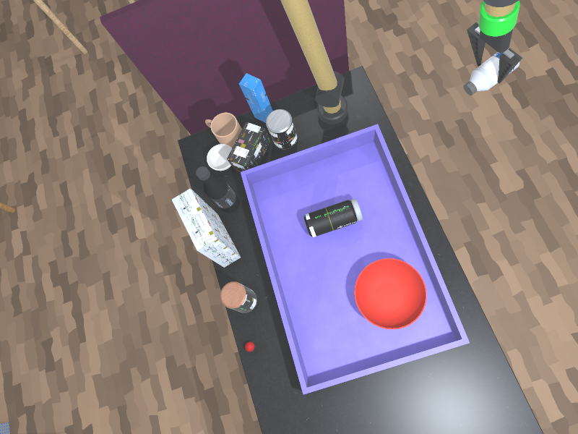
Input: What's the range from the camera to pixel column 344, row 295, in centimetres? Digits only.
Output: 116.1
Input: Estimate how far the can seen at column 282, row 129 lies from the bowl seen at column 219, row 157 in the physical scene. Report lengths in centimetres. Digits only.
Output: 23.9
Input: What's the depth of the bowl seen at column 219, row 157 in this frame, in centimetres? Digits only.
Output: 134.7
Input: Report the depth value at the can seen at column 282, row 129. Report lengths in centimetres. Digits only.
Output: 121.8
